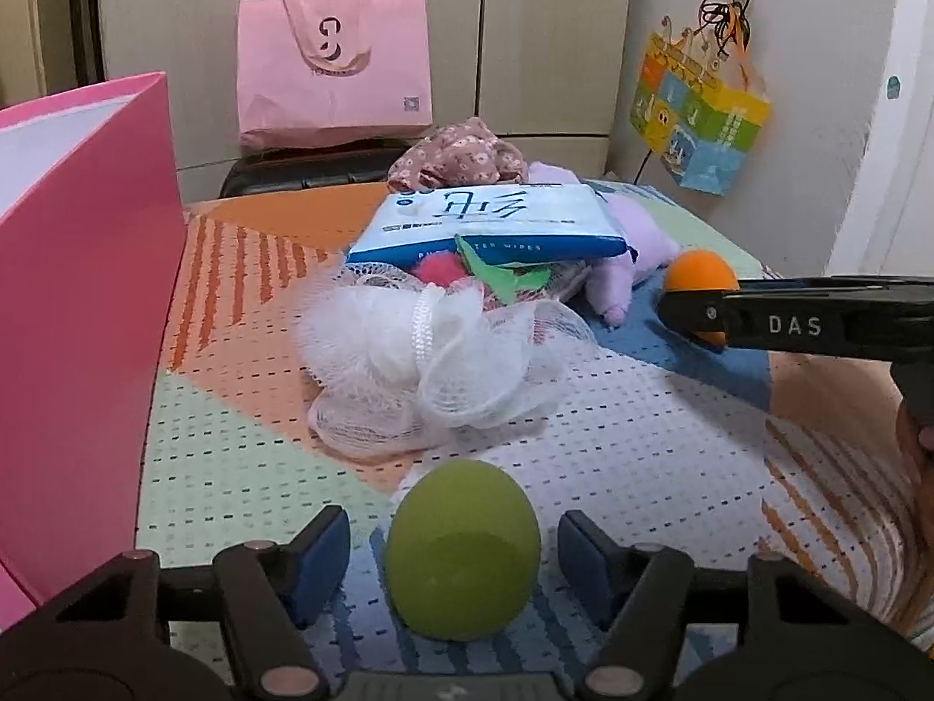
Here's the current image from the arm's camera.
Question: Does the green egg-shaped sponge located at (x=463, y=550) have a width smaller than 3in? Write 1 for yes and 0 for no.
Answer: 1

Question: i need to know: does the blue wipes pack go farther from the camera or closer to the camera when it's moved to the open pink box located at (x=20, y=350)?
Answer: closer

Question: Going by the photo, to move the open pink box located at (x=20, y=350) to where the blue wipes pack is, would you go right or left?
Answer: right

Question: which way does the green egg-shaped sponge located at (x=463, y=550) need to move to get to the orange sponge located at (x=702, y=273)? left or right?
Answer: right

